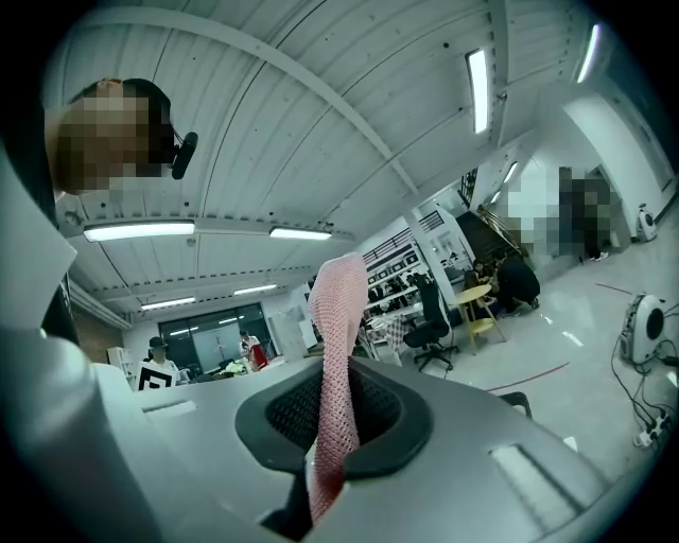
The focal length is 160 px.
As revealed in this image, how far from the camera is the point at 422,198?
2956 mm

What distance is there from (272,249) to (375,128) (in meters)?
2.768

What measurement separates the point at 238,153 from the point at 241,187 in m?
0.448

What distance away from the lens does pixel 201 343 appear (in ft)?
11.786

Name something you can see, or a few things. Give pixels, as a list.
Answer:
- cloth [334, 318]

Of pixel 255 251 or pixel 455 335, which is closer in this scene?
pixel 455 335

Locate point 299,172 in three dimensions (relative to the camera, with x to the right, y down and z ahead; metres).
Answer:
(-0.489, -1.279, 1.751)

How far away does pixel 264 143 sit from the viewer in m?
1.225

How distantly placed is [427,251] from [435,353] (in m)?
2.049

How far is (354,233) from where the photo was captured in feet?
13.567

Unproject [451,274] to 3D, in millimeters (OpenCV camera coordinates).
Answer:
(2417, -34, 3051)

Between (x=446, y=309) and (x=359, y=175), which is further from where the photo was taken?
(x=446, y=309)

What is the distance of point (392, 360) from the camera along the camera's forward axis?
8.346 feet

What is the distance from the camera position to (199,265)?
247.4cm

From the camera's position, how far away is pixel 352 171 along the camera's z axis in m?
2.047

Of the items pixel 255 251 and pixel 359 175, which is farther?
pixel 255 251

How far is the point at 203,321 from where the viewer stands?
3850mm

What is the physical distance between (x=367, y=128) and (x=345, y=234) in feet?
8.731
